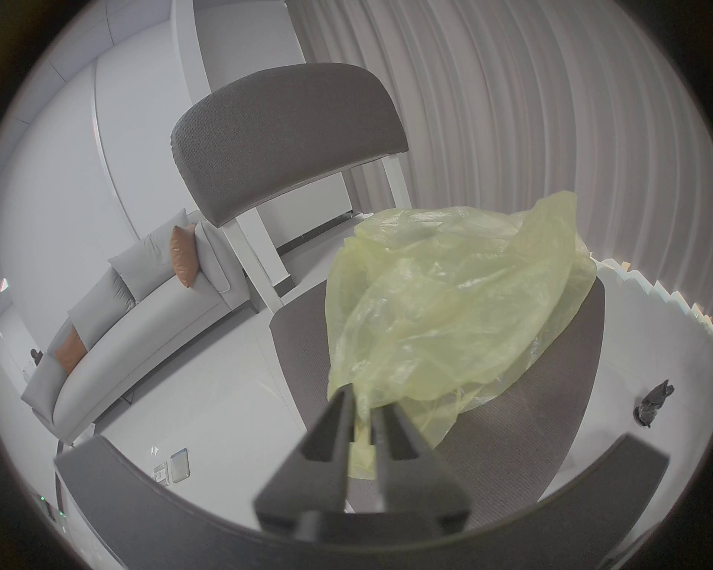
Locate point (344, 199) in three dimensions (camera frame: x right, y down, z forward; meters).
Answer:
(-0.156, -0.966, 2.039)

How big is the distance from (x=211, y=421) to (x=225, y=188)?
910 millimetres

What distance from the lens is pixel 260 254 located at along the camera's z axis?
106.6 centimetres

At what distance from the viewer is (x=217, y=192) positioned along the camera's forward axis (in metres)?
0.206

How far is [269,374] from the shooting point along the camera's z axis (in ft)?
2.399

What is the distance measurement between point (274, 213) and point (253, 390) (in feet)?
4.976

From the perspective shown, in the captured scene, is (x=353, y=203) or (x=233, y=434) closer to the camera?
(x=233, y=434)

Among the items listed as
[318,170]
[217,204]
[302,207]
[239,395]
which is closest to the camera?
[217,204]

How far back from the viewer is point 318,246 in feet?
5.805

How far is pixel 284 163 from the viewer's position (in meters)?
0.235

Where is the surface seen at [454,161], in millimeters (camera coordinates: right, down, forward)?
(628, -812, 1042)

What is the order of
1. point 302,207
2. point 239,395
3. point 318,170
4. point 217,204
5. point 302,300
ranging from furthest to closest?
point 302,207, point 239,395, point 302,300, point 318,170, point 217,204

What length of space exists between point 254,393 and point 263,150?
831 mm

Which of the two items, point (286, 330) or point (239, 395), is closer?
point (286, 330)

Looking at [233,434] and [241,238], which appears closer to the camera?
[241,238]

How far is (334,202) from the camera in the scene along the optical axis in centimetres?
198.3

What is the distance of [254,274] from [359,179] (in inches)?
71.68

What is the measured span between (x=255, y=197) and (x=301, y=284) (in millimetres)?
1051

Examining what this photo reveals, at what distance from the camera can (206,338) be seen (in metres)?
1.068

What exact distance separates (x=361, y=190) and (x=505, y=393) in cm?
204.5

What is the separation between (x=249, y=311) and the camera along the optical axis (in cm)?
117.6

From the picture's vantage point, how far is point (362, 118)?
0.267 m

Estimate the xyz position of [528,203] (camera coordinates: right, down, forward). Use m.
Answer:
(1.002, -0.485, 0.848)
